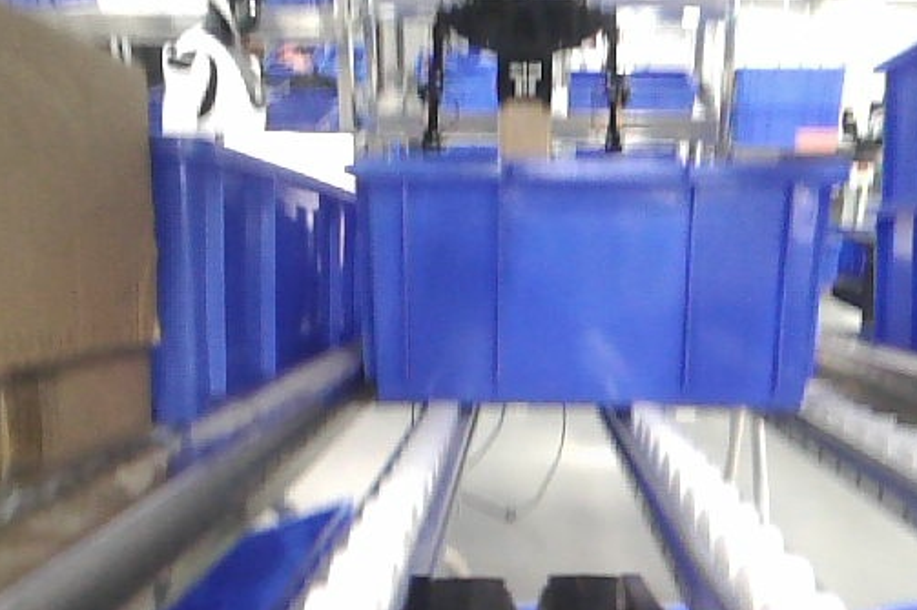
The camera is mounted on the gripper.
Guess how far the carton is from the lens.
A) 181mm
B) 589mm
C) 326mm

C

Edge to edge, how wide is the blue bin?
A) 296mm
B) 172mm

B

how long is the blue bin actually, not in the image
A) 583mm
B) 97mm
C) 177mm
D) 321mm

D

